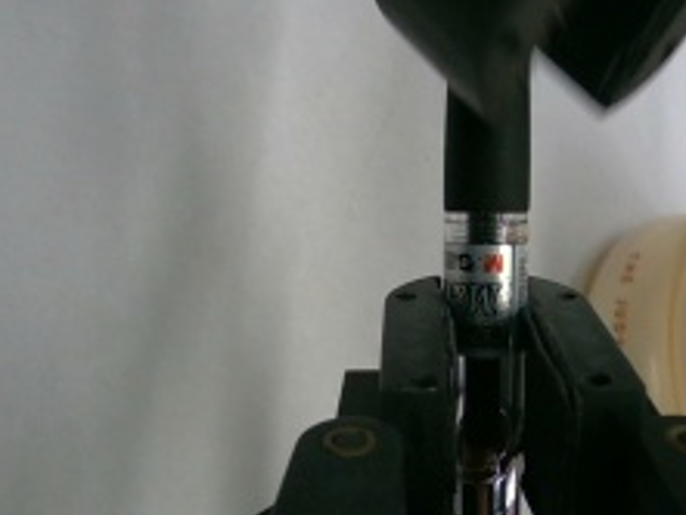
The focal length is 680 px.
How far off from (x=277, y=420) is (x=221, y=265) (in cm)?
3.6

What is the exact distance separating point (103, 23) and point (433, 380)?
0.351ft

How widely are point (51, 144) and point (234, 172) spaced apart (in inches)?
1.42

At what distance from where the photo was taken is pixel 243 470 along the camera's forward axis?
14.1 centimetres

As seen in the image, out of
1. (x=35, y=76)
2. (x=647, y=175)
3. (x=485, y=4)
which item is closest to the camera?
(x=485, y=4)

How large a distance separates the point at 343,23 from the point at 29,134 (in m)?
0.082

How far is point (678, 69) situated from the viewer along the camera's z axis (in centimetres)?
27.4

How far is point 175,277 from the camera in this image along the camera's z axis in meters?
0.141

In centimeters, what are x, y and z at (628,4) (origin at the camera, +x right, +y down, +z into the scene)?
(3.3, -2.9, 7.5)

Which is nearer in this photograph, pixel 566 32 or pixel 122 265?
pixel 566 32

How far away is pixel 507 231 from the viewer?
0.264 feet

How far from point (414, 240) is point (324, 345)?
0.040m

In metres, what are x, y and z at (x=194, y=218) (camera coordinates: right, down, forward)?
(-0.030, -0.008, 0.145)

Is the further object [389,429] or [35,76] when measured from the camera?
[35,76]

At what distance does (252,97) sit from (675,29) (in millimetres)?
102

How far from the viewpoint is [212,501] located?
0.137 metres

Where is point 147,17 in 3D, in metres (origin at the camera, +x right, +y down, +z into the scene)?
(-0.040, -0.050, 0.148)

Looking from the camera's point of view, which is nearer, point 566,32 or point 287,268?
point 566,32

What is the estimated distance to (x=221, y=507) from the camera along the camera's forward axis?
0.451ft

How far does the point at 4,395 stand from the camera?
121 millimetres

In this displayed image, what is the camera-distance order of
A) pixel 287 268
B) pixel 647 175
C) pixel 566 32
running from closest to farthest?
pixel 566 32, pixel 287 268, pixel 647 175

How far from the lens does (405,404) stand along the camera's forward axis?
74mm

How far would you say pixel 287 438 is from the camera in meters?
0.148
